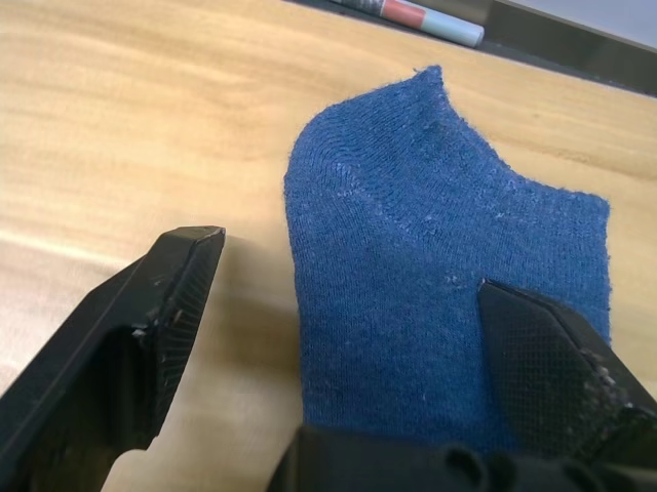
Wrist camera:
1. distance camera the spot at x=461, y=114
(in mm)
131 mm
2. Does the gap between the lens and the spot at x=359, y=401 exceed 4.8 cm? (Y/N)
Y
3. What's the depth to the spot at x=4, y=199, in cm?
10.9 cm
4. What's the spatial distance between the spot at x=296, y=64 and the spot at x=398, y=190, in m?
0.053 m
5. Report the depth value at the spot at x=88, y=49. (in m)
0.125 m
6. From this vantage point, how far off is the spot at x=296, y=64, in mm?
127 mm
